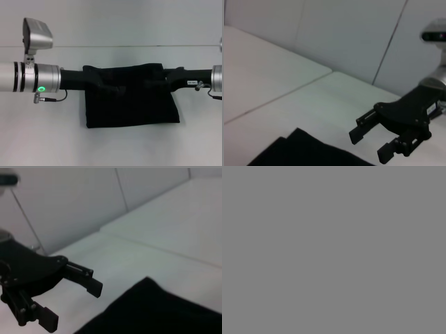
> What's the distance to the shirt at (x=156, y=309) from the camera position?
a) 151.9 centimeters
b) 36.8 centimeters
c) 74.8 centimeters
b
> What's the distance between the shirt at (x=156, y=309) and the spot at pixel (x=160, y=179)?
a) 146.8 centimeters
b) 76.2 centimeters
b
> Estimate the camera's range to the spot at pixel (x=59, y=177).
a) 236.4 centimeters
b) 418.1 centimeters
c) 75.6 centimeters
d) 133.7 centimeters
c
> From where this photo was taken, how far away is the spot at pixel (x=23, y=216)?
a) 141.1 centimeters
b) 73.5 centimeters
b
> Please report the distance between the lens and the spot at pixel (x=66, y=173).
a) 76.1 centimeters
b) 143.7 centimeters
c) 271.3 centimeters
a
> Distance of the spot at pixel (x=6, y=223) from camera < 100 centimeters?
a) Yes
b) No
a
